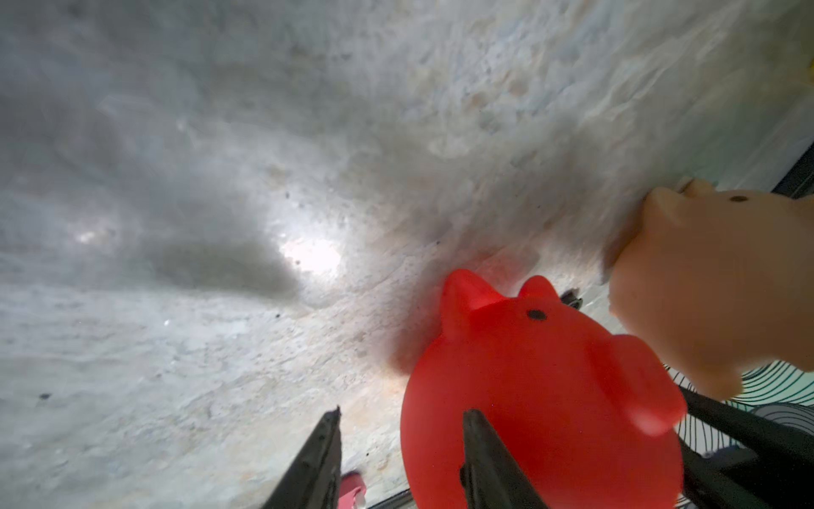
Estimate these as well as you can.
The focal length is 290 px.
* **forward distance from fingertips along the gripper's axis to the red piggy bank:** 0.006 m
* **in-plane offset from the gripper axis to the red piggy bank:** right by 0.060 m; up by 0.005 m
